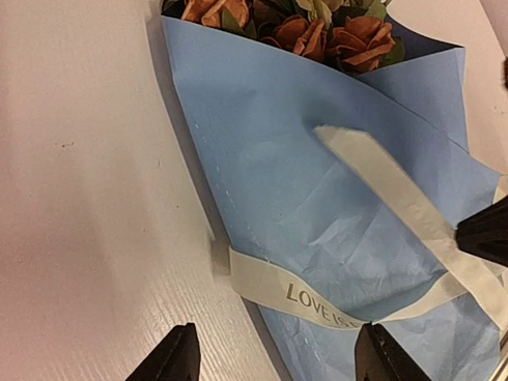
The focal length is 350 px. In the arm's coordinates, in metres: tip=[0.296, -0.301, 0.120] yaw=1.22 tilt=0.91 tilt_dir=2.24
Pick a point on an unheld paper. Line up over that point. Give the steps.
Unheld paper: at (291, 147)
Going straight down, the gripper lands at: (172, 300)
Offset right in the picture: about 0.054 m
Offset up in the picture: about 0.090 m
Picture right, in the arm's axes = (cos(yaw), sin(yaw)) = (cos(1.22), sin(1.22)) = (0.344, 0.939)
Picture up, in the arm's axes = (-sin(yaw), cos(yaw)) = (-0.939, 0.344)
Move = offset right * picture right + offset up * picture up = 0.054 * (0.344, 0.939) + 0.090 * (-0.939, 0.344) = (-0.066, 0.082) m
Target = tip + move = (0.296, -0.301) + (-0.066, 0.082) = (0.230, -0.219) m
Distance to move = sqrt((-0.066)^2 + 0.082^2) = 0.105 m
Lined up before the move (within 0.02 m)? 0.105 >= 0.02, so no
